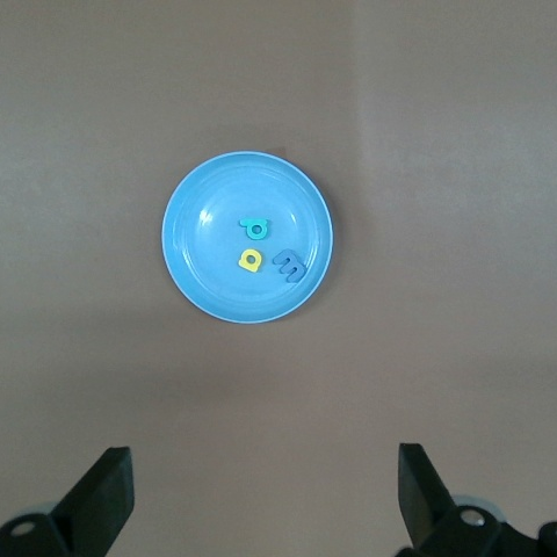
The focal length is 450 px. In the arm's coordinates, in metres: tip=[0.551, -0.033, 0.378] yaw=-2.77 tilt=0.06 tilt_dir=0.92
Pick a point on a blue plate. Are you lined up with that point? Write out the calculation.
Blue plate: pixel (211, 286)
Where the gripper would land: (302, 300)
Offset right in the image ≈ -0.109 m
Offset up in the image ≈ 0.017 m
Image right, in the arm's axes = (cos(yaw), sin(yaw)) = (cos(-2.77), sin(-2.77)) = (-0.932, -0.363)
Image up, in the arm's axes = (-sin(yaw), cos(yaw)) = (0.363, -0.932)
Move = offset right · image right + offset up · image up = -0.109 · (-0.932, -0.363) + 0.017 · (0.363, -0.932) = (0.108, 0.024) m
New position = tip + move = (0.551, -0.033) + (0.108, 0.024) = (0.659, -0.009) m
Length of the move = √(0.108² + 0.024²) = 0.111 m
Lined up (within 0.02 m)? 0.111 ≥ 0.02, so no
